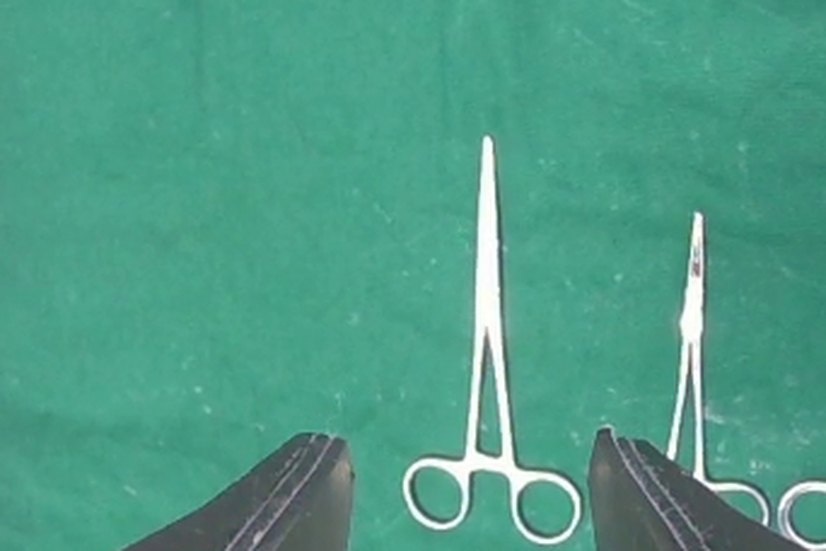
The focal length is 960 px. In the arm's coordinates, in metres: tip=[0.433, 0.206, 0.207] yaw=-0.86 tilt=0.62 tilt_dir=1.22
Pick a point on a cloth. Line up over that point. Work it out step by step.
Cloth: at (199, 13)
Going straight down, the gripper lands at: (646, 200)
Offset right in the image ≈ -0.169 m
Offset up in the image ≈ 0.058 m
Image right, in the arm's axes = (cos(yaw), sin(yaw)) = (cos(-0.86), sin(-0.86)) = (0.652, -0.758)
Image up, in the arm's axes = (-sin(yaw), cos(yaw)) = (0.758, 0.652)
Move = offset right × image right + offset up × image up = -0.169 × (0.652, -0.758) + 0.058 × (0.758, 0.652) = (-0.066, 0.166) m
Target = tip + move = (0.433, 0.206) + (-0.066, 0.166) = (0.367, 0.372) m
Distance to move = √((-0.066)² + 0.166²) = 0.179 m
Lined up to begin with (within 0.02 m)? 0.179 ≥ 0.02, so no
